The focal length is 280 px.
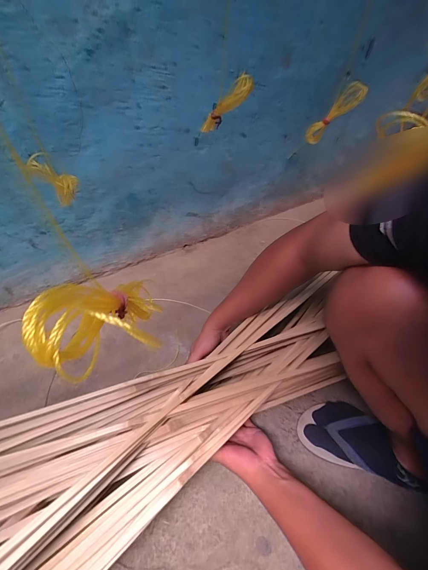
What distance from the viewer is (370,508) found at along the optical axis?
0.518m

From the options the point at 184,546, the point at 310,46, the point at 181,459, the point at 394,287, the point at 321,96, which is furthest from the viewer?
the point at 321,96

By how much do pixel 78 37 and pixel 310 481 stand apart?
0.839 m

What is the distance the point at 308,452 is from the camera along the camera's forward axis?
56.2cm

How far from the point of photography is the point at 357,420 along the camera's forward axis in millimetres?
550

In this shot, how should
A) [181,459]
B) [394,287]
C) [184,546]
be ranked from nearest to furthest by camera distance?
[394,287], [181,459], [184,546]

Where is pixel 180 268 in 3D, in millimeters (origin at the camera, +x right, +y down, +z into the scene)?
(-99, -50, 819)

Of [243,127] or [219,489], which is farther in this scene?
[243,127]

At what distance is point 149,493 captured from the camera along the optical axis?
0.400m

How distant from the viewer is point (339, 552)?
12.26 inches

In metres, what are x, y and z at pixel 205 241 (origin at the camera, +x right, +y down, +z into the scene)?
(-0.026, -0.138, 0.871)

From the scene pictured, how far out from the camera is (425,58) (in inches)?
28.76

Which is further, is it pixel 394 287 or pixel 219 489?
pixel 219 489

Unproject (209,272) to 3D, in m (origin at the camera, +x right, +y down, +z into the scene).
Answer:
(-0.013, -0.039, 0.823)

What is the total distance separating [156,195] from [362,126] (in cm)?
65.4

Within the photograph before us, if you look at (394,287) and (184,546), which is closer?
(394,287)

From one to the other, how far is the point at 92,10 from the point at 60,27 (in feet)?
0.161

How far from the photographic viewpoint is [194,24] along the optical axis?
432 mm

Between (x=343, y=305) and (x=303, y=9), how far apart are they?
21.95 inches

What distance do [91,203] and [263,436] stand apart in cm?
59.0

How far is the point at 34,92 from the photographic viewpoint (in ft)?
1.353

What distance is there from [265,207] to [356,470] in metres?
0.732

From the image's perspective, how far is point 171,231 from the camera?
783mm
